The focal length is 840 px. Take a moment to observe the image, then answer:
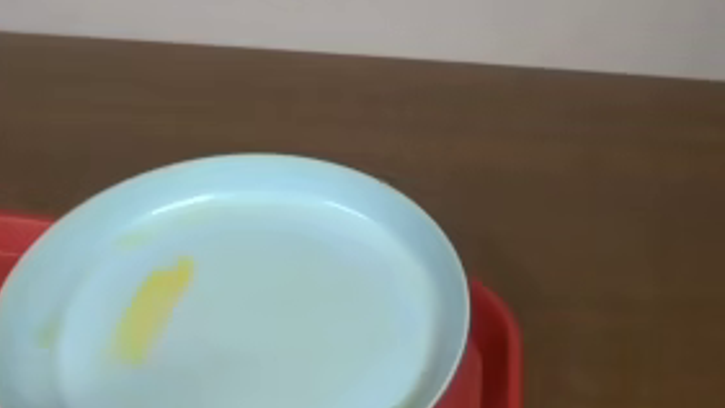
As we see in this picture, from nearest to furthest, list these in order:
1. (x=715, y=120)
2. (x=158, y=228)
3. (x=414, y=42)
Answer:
1. (x=158, y=228)
2. (x=715, y=120)
3. (x=414, y=42)

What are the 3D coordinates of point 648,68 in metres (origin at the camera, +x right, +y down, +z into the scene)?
(0.215, -0.102, 0.619)

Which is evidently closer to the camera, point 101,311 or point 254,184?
point 101,311

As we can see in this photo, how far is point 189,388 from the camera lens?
32.9 centimetres

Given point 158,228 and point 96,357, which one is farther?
point 158,228

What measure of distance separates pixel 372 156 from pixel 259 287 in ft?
0.513

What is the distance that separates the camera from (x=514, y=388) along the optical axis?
322 mm

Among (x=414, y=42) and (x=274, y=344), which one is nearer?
(x=274, y=344)

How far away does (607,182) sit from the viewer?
48.5 cm

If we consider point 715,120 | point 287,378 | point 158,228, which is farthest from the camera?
point 715,120

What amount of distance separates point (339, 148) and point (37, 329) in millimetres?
224

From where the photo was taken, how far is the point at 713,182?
0.488 m

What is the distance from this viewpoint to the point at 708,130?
1.781ft

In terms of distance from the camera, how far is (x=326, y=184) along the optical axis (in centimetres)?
40.4

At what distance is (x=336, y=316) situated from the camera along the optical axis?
0.359 meters

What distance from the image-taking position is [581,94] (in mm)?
585

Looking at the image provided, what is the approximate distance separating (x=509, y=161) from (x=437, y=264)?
158 millimetres

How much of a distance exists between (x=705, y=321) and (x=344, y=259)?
0.166 metres

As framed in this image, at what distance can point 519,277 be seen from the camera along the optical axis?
0.407m

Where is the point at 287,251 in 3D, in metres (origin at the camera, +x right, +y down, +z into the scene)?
(-0.034, 0.021, 0.388)

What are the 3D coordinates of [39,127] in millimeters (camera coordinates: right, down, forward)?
(-203, -48, 527)

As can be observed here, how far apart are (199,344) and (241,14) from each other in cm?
35.1

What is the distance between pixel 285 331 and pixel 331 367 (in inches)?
1.09
